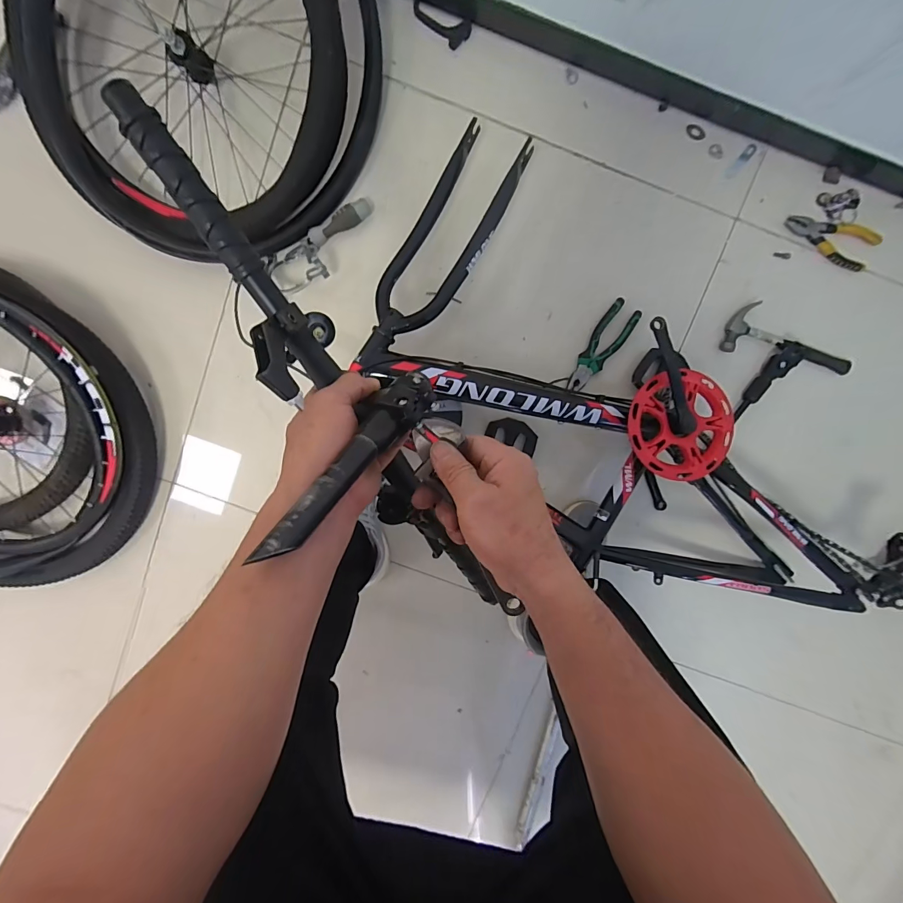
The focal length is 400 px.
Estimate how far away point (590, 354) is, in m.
0.70
